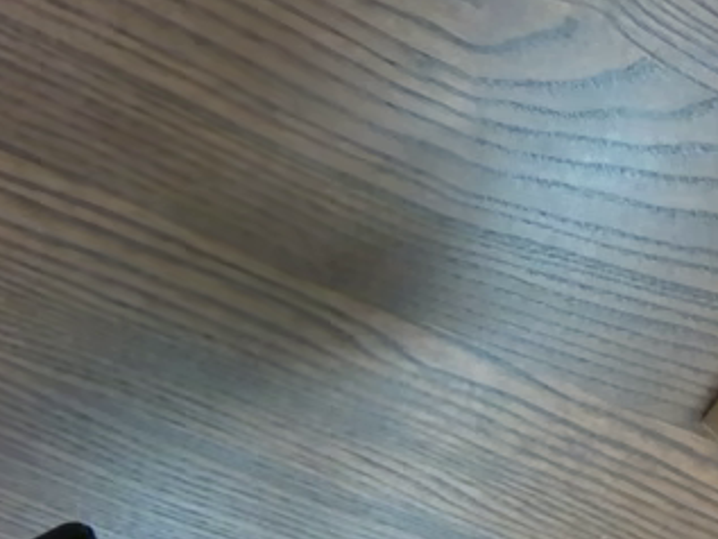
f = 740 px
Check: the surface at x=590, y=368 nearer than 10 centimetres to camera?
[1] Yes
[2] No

2

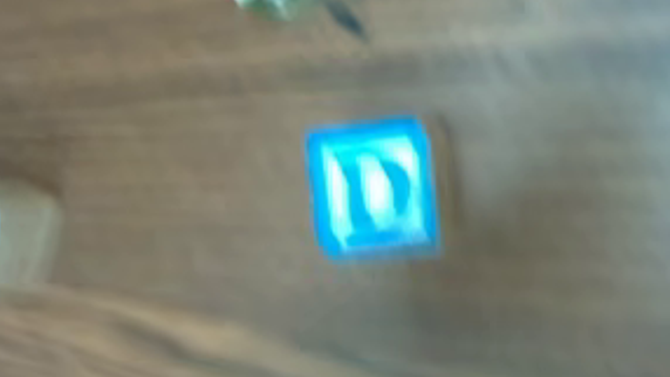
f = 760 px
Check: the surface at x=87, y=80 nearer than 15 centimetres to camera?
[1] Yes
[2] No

2

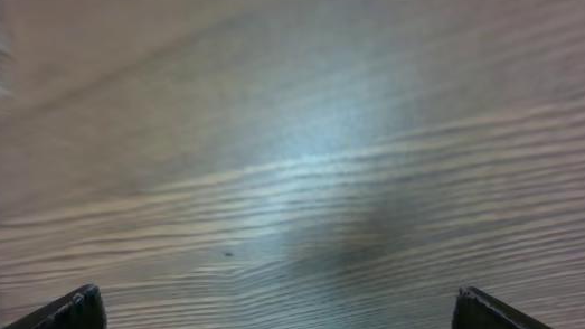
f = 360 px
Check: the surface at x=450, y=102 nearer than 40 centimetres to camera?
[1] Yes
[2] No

1

